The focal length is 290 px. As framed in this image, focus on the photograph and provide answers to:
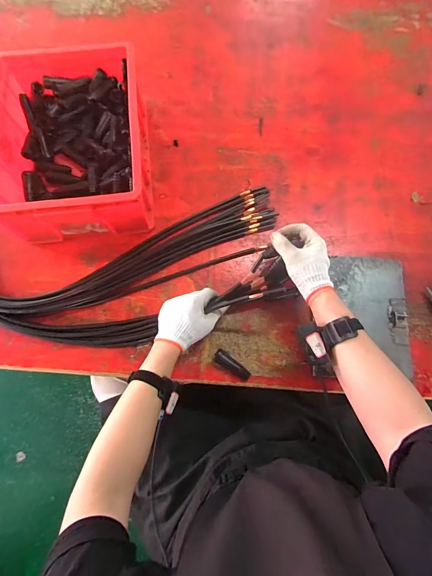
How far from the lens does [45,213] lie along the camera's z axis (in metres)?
0.543

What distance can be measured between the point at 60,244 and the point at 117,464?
489 mm

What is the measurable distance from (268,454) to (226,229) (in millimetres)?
460

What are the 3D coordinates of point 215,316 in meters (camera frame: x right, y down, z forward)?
(0.000, 0.055, 0.569)

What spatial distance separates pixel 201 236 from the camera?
2.233 ft

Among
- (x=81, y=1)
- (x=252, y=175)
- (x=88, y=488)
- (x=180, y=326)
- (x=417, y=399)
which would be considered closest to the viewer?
(x=88, y=488)

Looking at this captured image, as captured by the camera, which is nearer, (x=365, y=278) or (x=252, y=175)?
(x=365, y=278)

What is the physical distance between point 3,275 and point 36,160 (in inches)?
10.94

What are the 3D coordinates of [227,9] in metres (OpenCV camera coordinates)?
(0.034, -0.844, 0.890)

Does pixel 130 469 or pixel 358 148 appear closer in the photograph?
pixel 130 469

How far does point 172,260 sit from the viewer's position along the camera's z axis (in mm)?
672

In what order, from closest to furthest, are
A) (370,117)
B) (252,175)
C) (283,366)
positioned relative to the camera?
1. (283,366)
2. (252,175)
3. (370,117)

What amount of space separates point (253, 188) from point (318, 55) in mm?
498

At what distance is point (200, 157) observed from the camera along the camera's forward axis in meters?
0.759

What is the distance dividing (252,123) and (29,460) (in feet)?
5.244

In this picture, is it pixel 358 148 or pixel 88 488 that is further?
pixel 358 148

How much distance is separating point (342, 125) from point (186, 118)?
41.5 centimetres

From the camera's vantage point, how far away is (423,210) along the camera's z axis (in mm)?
694

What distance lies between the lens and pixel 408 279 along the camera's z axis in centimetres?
65.3

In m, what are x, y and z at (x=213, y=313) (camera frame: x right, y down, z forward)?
(-0.005, 0.049, 0.569)

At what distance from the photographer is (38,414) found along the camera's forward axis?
4.351 feet

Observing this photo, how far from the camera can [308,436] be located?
1.986 feet

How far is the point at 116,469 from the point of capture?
15.43 inches
